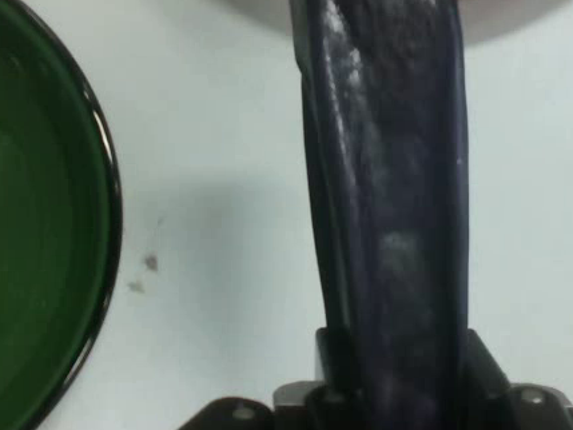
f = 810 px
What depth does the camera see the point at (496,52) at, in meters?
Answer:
0.340 m
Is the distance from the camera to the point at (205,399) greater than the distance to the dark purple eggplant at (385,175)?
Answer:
Yes
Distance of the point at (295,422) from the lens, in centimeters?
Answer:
14.0 cm
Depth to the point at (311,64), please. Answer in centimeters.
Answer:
15.2 cm
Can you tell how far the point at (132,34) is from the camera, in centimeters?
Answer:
33.9 cm
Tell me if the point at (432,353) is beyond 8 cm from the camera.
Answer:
Yes
